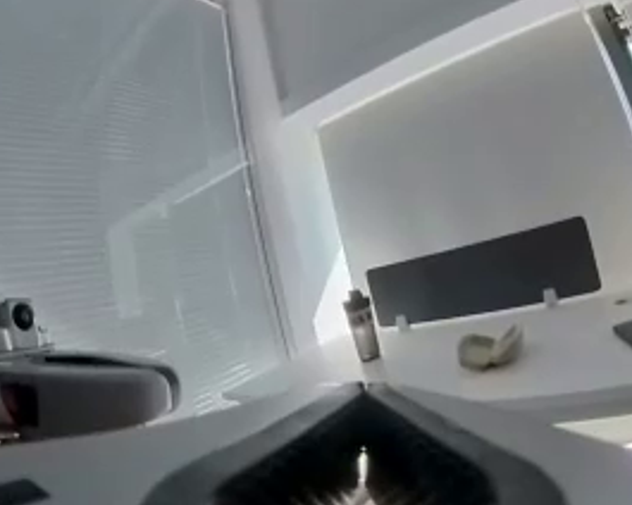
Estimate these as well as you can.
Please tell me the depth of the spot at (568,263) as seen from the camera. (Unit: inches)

35.6 in

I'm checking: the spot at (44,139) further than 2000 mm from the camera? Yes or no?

No

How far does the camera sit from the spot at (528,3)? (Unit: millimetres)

927 mm

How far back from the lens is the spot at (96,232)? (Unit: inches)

37.9 in

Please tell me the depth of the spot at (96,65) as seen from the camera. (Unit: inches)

39.8 in

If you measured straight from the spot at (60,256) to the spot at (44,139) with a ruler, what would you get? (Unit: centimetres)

33.2 cm

